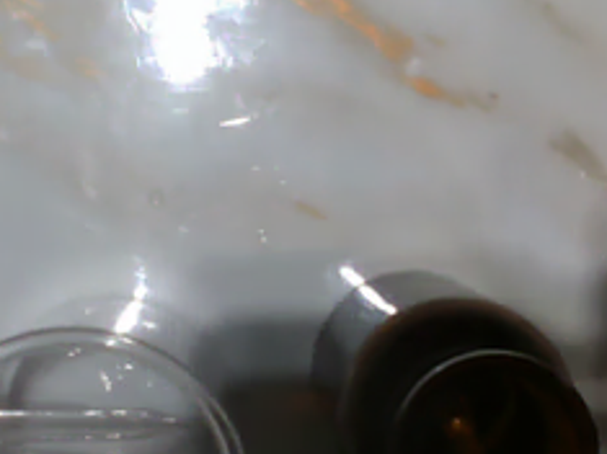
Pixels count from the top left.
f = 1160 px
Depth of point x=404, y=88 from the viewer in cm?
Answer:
Approximately 32.8cm
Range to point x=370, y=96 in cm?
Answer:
Approximately 32.8cm
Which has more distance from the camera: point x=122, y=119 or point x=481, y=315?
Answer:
Point x=122, y=119
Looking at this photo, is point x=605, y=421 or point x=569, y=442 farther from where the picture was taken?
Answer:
Point x=605, y=421
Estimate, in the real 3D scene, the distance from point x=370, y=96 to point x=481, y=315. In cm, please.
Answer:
Approximately 9.2cm
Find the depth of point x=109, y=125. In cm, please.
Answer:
Approximately 32.2cm
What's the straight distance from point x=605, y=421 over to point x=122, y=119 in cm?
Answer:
Approximately 16.3cm
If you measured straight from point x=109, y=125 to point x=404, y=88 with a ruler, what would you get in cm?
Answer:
Approximately 8.2cm
